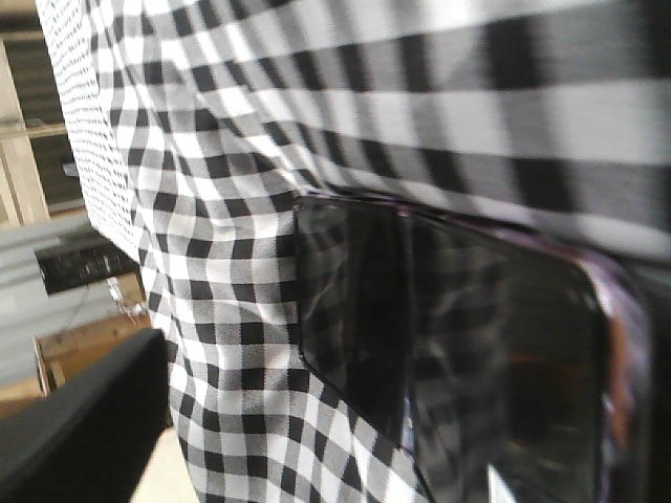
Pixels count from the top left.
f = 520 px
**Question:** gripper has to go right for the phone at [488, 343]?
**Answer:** Yes

